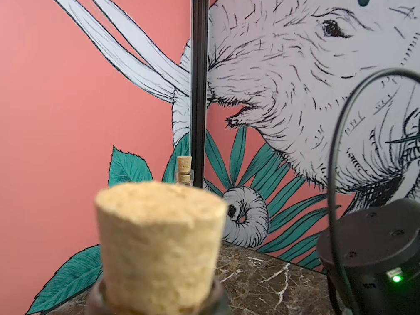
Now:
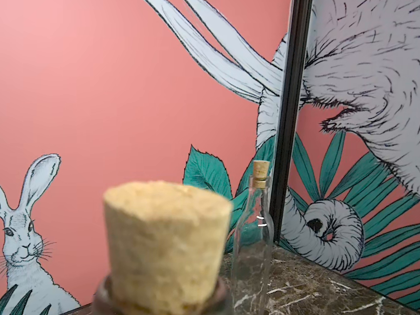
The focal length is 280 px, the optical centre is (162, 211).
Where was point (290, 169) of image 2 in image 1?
[204, 163]
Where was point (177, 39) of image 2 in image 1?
[87, 39]
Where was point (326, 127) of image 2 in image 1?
[230, 124]
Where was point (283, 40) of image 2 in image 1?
[187, 45]
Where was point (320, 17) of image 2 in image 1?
[216, 25]
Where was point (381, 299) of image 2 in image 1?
[287, 266]
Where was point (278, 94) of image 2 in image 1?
[188, 94]
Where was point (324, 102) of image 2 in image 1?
[227, 102]
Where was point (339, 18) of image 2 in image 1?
[232, 27]
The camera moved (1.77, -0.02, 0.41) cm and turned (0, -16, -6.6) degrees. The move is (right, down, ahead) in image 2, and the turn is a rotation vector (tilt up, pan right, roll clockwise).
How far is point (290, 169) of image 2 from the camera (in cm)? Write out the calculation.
Same point in image 1: (204, 163)
Lens distortion: small
Without the rotation = (204, 163) rotated by (0, 16, 6.6) degrees = (296, 169)
Disparity in x = 296 - 290 = 6 px, too small to triangulate
Depth by eye ~ 78.6 cm
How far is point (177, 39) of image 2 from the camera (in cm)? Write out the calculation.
Same point in image 1: (87, 39)
Lens distortion: small, but non-square pixels can throw off triangulation
Depth by eye ~ 55.4 cm
